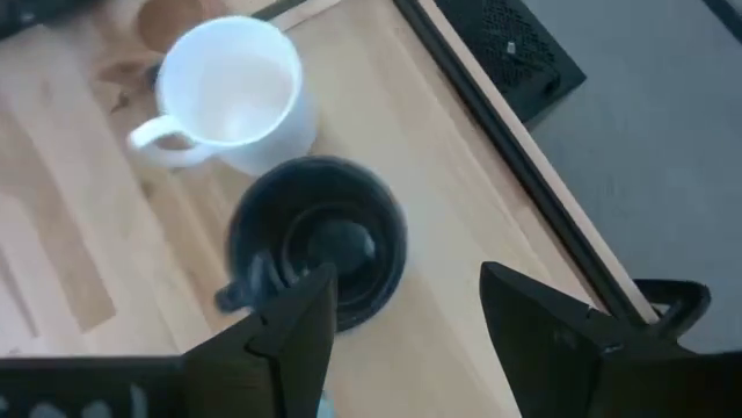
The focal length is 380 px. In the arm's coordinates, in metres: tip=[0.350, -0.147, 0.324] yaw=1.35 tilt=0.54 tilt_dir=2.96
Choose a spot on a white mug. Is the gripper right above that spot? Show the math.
White mug: at (233, 93)
Going straight down, the gripper lands at: (394, 278)
Error right in the picture ≈ -0.099 m
Error up in the picture ≈ 0.112 m
Picture right, in the arm's axes = (cos(yaw), sin(yaw)) = (cos(1.35), sin(1.35)) = (0.219, 0.976)
Picture up, in the arm's axes = (-sin(yaw), cos(yaw)) = (-0.976, 0.219)
Move = error right * picture right + error up * picture up = -0.099 * (0.219, 0.976) + 0.112 * (-0.976, 0.219) = (-0.131, -0.072) m
Goal = tip + move = (0.350, -0.147) + (-0.131, -0.072) = (0.219, -0.219) m
Distance to move = sqrt((-0.131)^2 + (-0.072)^2) = 0.149 m
Lined up (within 0.02 m)? 0.149 >= 0.02, so no
